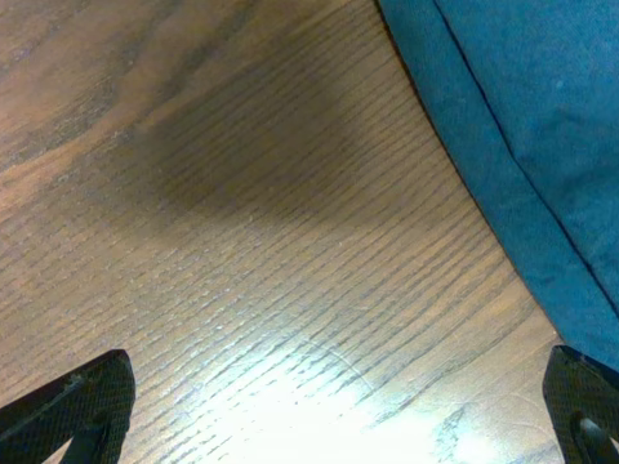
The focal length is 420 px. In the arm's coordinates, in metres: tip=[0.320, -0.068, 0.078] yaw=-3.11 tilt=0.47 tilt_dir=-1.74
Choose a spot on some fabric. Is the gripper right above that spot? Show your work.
Fabric: at (587, 94)
Spot straight below the gripper: (316, 317)
Gap right in the image ≈ 0.116 m
Gap up in the image ≈ 0.098 m
Image right, in the arm's axes = (cos(yaw), sin(yaw)) = (cos(-3.11), sin(-3.11)) = (-1.000, -0.032)
Image up, in the arm's axes = (-sin(yaw), cos(yaw)) = (0.032, -1.000)
Move = gap right × image right + gap up × image up = 0.116 × (-1.000, -0.032) + 0.098 × (0.032, -1.000) = (-0.113, -0.102) m
Goal = tip + move = (0.320, -0.068) + (-0.113, -0.102) = (0.207, -0.170) m
Distance to move = √((-0.113)² + (-0.102)²) = 0.152 m
Lined up (within 0.02 m)? 0.152 ≥ 0.02, so no
